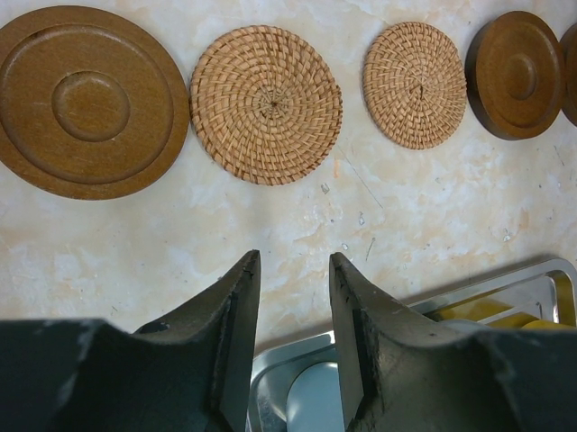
How wide does the hand have to open to take the woven coaster seen at (267, 103)?
A. 46.5 centimeters B. 10.5 centimeters C. 22.1 centimeters
B
Is the woven coaster seen at (267, 103) or the wooden coaster seen at (95, 110) the nearer one?
A. the wooden coaster B. the woven coaster
A
